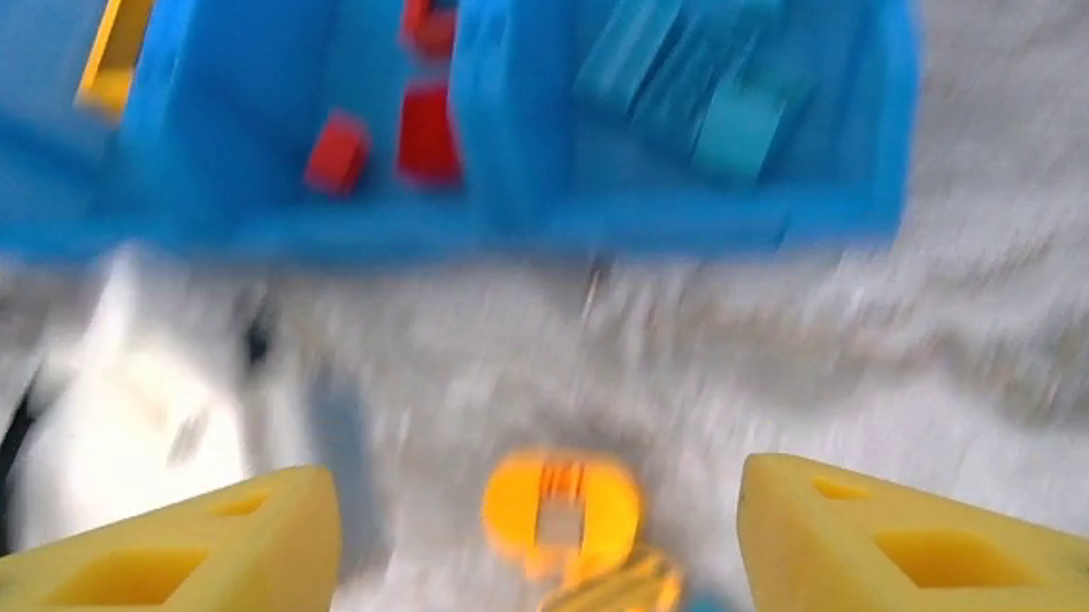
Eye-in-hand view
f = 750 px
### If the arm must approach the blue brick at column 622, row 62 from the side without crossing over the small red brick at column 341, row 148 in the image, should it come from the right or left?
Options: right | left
right

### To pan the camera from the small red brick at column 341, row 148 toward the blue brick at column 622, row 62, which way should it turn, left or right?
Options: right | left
right

